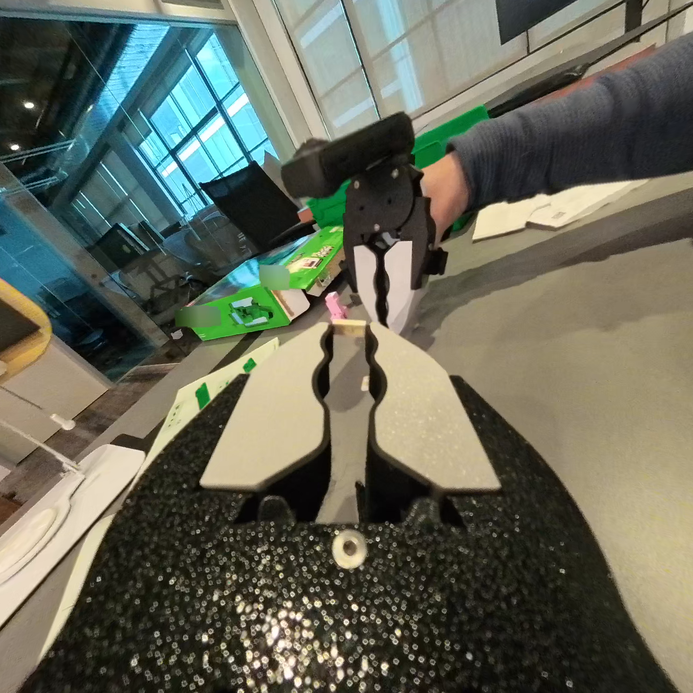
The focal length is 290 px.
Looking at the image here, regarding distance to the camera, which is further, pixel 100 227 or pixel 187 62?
pixel 100 227

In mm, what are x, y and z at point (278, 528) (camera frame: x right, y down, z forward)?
(-12, 33, 52)

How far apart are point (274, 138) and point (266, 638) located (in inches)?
189.08

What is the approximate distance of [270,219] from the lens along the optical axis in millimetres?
1393

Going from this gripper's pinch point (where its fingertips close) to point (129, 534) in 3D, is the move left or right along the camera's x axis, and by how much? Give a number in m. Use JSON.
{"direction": "left", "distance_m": 0.041}

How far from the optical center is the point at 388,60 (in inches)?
126.93

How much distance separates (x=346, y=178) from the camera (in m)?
0.20

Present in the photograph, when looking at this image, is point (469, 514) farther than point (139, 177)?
No

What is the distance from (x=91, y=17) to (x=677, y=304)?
3.84 meters

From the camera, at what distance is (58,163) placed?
423.5cm

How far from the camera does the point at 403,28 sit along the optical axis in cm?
300.9

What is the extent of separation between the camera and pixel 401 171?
0.22 metres

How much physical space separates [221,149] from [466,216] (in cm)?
552.7

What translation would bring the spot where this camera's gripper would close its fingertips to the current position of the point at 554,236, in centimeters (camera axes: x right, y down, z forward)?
(23.1, -11.3, 18.0)

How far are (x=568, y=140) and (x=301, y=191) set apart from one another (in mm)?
217

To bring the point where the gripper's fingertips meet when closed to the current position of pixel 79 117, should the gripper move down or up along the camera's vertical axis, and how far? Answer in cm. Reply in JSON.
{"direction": "up", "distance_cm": 304.2}

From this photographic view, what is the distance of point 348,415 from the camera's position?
0.827ft

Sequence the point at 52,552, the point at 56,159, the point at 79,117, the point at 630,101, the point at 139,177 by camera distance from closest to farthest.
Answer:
1. the point at 630,101
2. the point at 52,552
3. the point at 79,117
4. the point at 56,159
5. the point at 139,177

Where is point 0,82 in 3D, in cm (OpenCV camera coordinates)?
(-358.7, -273.1, 301.1)

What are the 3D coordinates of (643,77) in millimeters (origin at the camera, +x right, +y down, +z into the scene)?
(210, -190, 206)

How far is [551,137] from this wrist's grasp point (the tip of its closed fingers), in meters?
0.24

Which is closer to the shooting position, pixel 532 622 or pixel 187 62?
pixel 532 622

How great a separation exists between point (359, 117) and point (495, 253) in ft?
14.24

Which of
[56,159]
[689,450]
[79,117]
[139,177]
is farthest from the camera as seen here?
[139,177]

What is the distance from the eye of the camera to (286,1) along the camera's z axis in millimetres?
3229

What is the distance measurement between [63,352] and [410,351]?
394.2 centimetres

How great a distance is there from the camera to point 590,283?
0.802 ft
